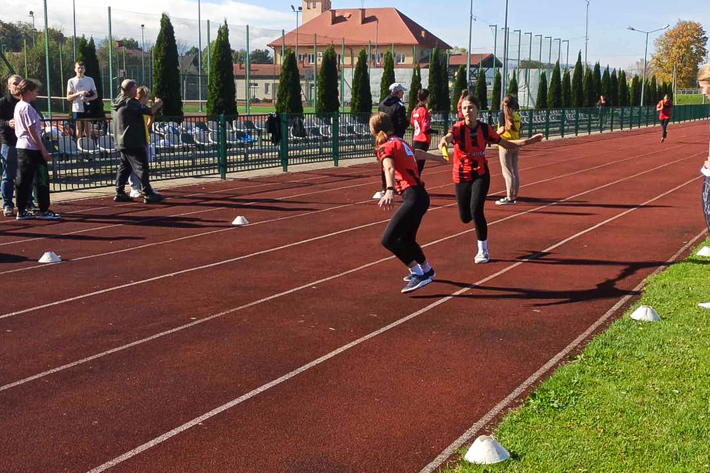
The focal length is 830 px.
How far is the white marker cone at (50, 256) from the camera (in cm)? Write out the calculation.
Endpoints: (38, 260), (62, 259)
Physical size ≈ 27.3 cm
Size in pixels = √((62 − 38)² + (260 − 259)²) = 24 px
Distance from the camera = focal length × physical size / size in pixels = 830 × 27.3 / 24 = 944.1 cm
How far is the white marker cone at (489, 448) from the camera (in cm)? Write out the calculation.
Endpoints: (464, 455), (510, 455)
Physical size ≈ 22.9 cm
Size in pixels = 510 − 464 = 46 px
Distance from the camera = focal length × physical size / size in pixels = 830 × 22.9 / 46 = 413.2 cm
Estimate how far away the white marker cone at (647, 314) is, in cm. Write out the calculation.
Endpoints: (630, 315), (659, 317)
Physical size ≈ 23.8 cm
Size in pixels = √((659 − 630)² + (317 − 315)²) = 29 px
Distance from the camera = focal length × physical size / size in pixels = 830 × 23.8 / 29 = 681.2 cm
